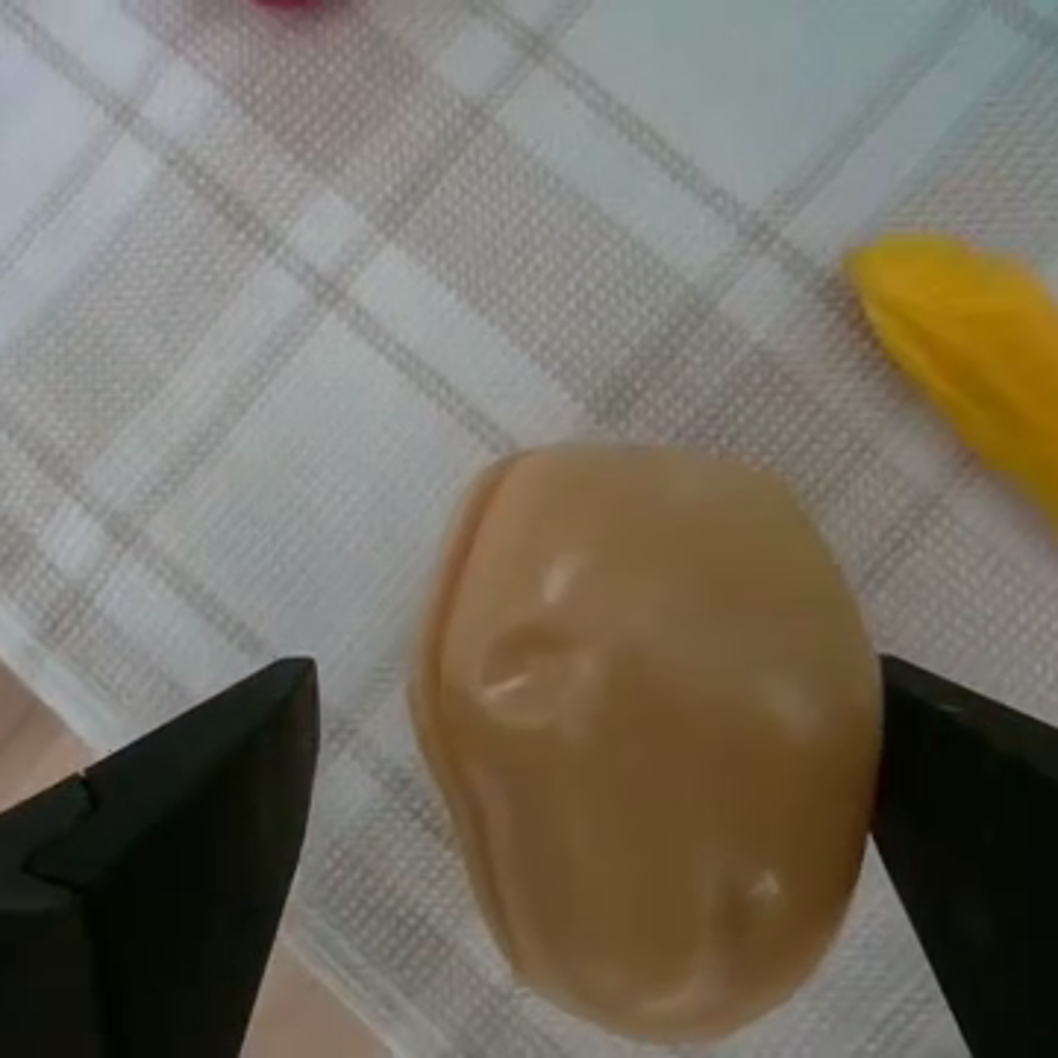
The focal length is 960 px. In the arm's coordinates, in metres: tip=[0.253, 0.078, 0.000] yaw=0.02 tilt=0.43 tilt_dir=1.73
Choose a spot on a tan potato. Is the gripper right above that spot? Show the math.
Tan potato: pixel (650, 686)
Where the gripper would land: (561, 704)
Offset right in the image: about 0.007 m
Offset up in the image: about 0.005 m
Image right, in the arm's axes = (cos(yaw), sin(yaw)) = (cos(0.02), sin(0.02)) = (1.000, 0.020)
Image up, in the arm's axes = (-sin(yaw), cos(yaw)) = (-0.020, 1.000)
Move = offset right * image right + offset up * image up = 0.007 * (1.000, 0.020) + 0.005 * (-0.020, 1.000) = (0.007, 0.005) m
Target = tip + move = (0.253, 0.078) + (0.007, 0.005) = (0.260, 0.083) m
Length of the move = sqrt(0.007^2 + 0.005^2) = 0.009 m
Lined up (within 0.02 m)? 0.009 < 0.02, so yes
